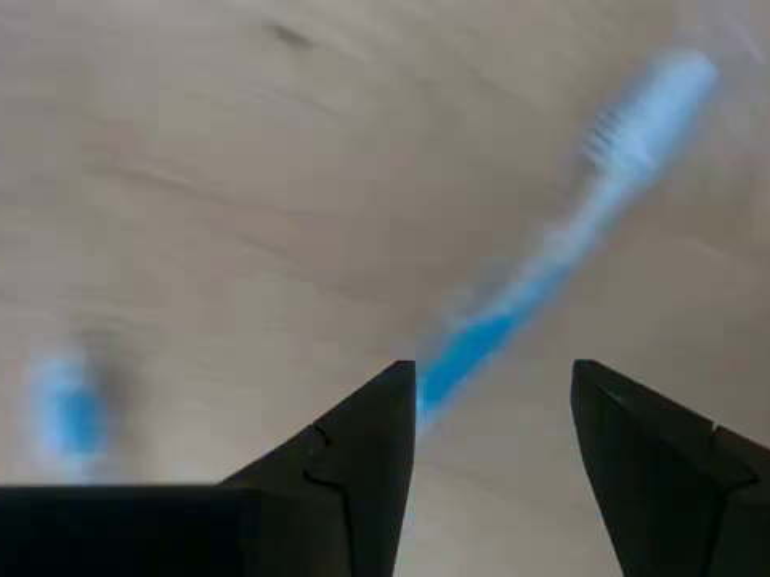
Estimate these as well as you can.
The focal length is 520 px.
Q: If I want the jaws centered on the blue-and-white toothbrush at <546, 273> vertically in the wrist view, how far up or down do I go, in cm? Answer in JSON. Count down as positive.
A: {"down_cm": -0.9}
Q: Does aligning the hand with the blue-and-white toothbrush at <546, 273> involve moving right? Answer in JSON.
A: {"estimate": true}
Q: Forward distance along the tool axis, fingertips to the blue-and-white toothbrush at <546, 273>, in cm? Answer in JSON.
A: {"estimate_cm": 4.2}
